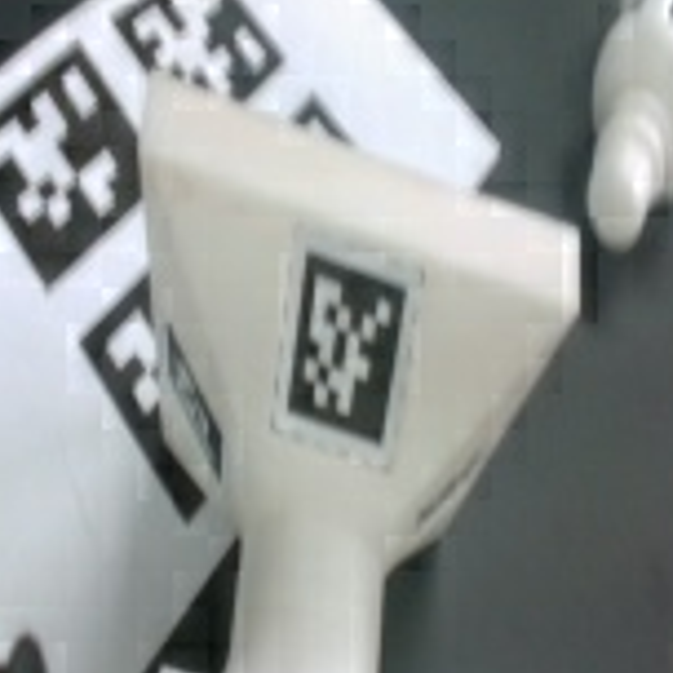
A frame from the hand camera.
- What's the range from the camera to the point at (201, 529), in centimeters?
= 19.1
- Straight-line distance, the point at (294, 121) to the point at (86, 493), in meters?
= 0.109
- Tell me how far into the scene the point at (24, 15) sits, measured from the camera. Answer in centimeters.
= 24.5
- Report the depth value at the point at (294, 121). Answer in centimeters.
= 25.5
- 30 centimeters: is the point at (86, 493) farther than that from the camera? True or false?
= false
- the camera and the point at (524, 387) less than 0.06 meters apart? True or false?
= false
